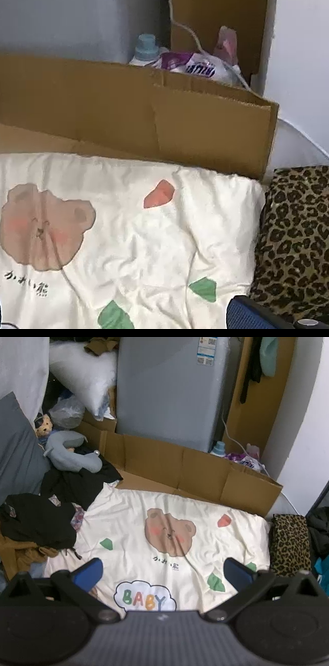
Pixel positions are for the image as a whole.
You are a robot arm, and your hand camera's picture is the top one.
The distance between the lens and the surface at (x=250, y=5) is 0.894 m.
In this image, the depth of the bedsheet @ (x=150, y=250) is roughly 0.672 m.
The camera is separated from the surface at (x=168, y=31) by 1.022 m.
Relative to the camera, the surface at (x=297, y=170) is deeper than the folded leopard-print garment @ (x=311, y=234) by 0.116 m.
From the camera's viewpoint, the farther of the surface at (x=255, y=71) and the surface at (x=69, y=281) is the surface at (x=255, y=71).
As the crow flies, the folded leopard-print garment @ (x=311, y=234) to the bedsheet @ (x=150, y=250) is 0.286 m.
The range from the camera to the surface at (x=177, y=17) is 0.964 m.
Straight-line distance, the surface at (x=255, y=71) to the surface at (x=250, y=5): 0.186 m.
